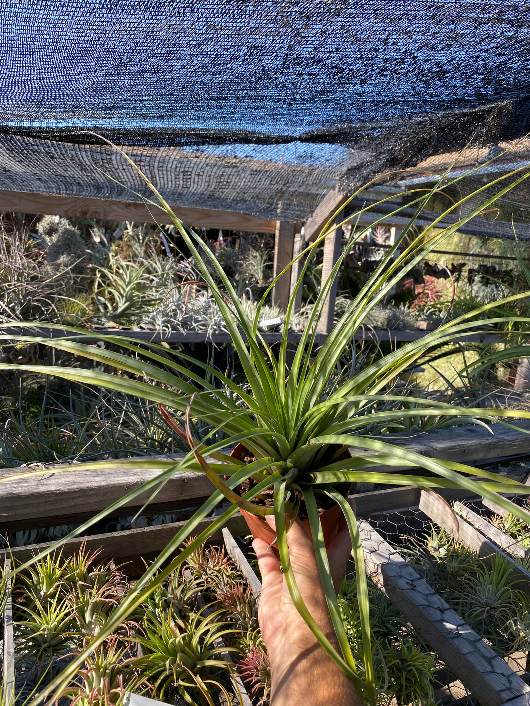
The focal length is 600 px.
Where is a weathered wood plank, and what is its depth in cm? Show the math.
Location: (326, 272)
Opposite edges: (325, 333), (340, 213)
Span in the image = √((340 - 325)² + (333 - 213)²) = 121 px
Actual span ≈ 40.9 cm
Depth = focal length · actual span / span in the image = 600 · 40.9 / 121 = 202.8 cm
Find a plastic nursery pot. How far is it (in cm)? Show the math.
Location: (267, 529)
Opposite edges: (242, 509), (336, 528)
Span in the image = √((336 - 242)² + (528 - 509)²) = 96 px
Actual span ≈ 10.5 cm
Depth = focal length · actual span / span in the image = 600 · 10.5 / 96 = 65.6 cm
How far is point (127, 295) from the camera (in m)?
2.201
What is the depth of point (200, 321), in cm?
216.7
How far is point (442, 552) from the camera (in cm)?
104.6
